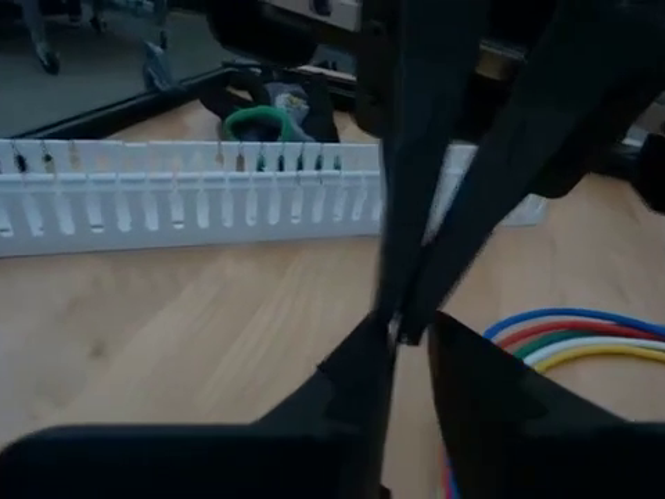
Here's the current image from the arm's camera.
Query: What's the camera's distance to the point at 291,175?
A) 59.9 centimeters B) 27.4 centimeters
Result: B
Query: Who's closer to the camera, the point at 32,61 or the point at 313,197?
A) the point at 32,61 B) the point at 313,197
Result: B
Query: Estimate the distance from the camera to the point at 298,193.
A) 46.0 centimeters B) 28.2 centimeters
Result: B
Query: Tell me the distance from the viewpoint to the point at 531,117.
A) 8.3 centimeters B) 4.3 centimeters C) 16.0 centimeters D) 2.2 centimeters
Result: A
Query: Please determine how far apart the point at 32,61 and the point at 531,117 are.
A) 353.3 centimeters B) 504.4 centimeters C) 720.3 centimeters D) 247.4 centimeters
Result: A
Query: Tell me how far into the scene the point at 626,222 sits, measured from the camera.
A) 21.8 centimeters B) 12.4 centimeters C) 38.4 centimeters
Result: C
